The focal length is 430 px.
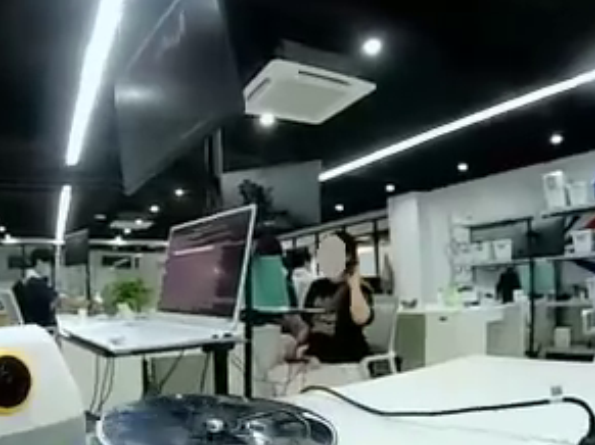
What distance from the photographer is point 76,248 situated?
156.28 inches

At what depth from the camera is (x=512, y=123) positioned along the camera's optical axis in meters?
4.574

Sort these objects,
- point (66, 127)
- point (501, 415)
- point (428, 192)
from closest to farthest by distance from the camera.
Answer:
point (501, 415) < point (66, 127) < point (428, 192)

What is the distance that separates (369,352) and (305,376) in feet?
1.634

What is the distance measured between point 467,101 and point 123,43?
129.19 inches

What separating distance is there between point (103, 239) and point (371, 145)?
140.19 inches

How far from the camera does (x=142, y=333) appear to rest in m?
0.759

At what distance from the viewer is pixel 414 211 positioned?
556.4cm

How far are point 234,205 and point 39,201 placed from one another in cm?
448.8

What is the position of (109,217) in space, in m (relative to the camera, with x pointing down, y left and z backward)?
(-0.102, 2.425, -5.255)

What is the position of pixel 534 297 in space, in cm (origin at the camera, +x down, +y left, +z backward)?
(55.0, -203.7, -323.8)

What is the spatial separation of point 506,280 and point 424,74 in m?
2.826

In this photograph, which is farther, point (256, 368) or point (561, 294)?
point (561, 294)

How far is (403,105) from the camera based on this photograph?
166.94 inches

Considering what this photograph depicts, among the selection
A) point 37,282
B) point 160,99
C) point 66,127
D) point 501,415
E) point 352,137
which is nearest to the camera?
point 501,415

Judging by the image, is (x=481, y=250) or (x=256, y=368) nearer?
(x=256, y=368)

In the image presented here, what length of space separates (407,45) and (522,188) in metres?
2.811

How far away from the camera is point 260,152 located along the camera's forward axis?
509.3cm

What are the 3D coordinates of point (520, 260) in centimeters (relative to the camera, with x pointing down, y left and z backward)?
(27.2, -201.2, -350.3)

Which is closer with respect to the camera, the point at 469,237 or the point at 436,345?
the point at 436,345

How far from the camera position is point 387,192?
5.778 meters

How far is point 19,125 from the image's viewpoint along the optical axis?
3749 mm

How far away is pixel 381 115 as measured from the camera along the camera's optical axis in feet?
14.622
